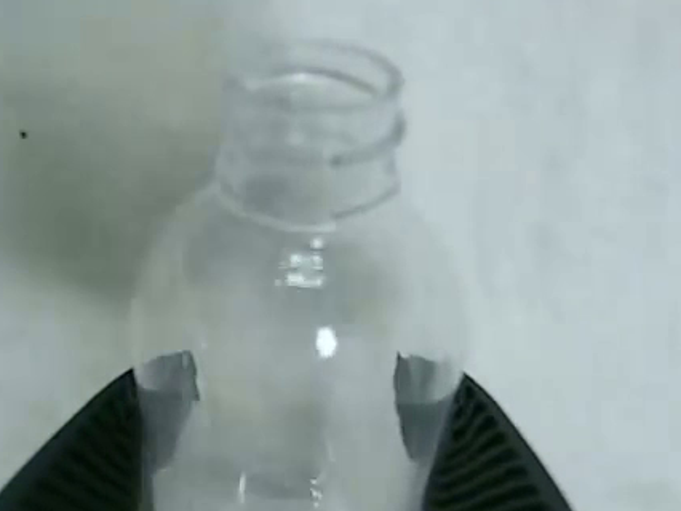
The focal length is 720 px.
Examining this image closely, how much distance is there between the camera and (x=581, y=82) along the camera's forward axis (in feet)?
0.377

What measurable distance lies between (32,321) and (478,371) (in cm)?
8.7

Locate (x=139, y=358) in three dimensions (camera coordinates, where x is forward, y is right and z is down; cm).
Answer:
(13.9, -3.9, 2.0)

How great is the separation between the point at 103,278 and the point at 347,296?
0.151ft

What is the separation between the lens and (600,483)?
14.7cm

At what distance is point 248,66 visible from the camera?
0.115 metres

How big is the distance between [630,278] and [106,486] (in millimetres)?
92

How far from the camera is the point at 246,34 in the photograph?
0.114m

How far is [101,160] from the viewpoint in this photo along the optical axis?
0.124 metres

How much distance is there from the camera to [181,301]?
0.431 feet

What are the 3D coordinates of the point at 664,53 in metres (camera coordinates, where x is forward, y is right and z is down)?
(0.112, 0.048, -0.030)

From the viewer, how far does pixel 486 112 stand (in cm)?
11.7

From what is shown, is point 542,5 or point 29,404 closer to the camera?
point 542,5

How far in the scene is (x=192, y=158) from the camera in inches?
4.82

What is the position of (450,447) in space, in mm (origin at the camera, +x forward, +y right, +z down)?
(111, 17, 30)

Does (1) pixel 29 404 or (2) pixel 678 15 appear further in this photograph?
(1) pixel 29 404

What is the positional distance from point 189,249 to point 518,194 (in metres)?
0.058

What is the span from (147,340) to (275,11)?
0.212 ft

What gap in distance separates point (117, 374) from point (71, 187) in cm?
3.9

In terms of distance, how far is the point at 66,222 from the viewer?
0.129 metres
